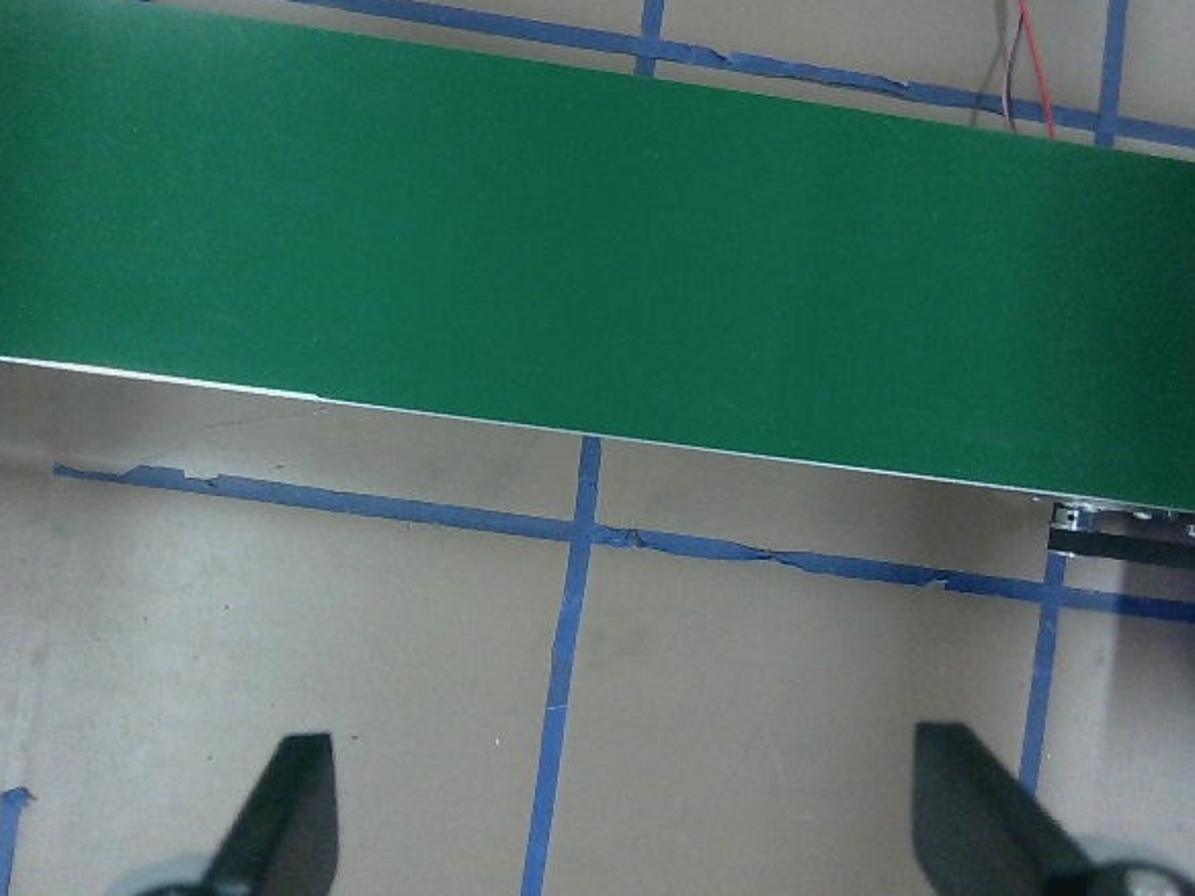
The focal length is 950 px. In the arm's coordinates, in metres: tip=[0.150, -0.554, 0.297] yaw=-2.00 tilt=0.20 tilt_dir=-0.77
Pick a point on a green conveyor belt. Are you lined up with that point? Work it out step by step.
Green conveyor belt: at (136, 187)
Where the gripper would land: (533, 575)
Gap right in the picture ~ -0.161 m
Gap up in the picture ~ 0.167 m
Picture right, in the arm's axes = (cos(yaw), sin(yaw)) = (cos(-2.00), sin(-2.00)) = (-0.416, -0.909)
Picture up, in the arm's axes = (-sin(yaw), cos(yaw)) = (0.909, -0.416)
Move = gap right * picture right + gap up * picture up = -0.161 * (-0.416, -0.909) + 0.167 * (0.909, -0.416) = (0.219, 0.077) m
New position = tip + move = (0.150, -0.554) + (0.219, 0.077) = (0.369, -0.477) m
Distance to move = sqrt(0.219**2 + 0.077**2) = 0.232 m
Lined up (within 0.02 m)? 0.232 >= 0.02, so no
